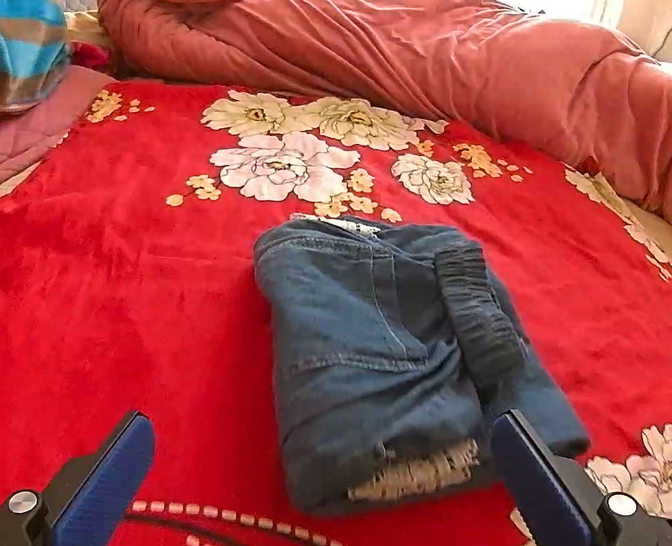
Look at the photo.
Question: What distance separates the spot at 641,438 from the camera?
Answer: 23 centimeters

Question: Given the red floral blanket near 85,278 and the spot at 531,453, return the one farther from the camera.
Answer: The red floral blanket near 85,278

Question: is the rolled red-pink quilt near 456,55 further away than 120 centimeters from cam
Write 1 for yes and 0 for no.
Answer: 0

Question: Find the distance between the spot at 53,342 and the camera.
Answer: 22 centimeters

